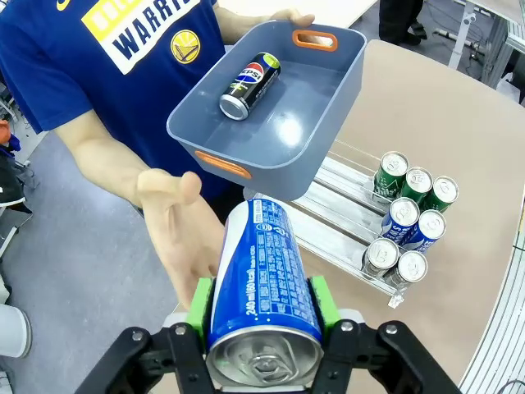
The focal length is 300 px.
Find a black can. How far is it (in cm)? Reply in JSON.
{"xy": [243, 93], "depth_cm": 43.5}
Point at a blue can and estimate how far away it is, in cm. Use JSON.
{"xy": [402, 217], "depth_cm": 44.8}
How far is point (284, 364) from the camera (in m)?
0.10
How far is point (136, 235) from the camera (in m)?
1.71
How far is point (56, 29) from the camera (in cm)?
31.6
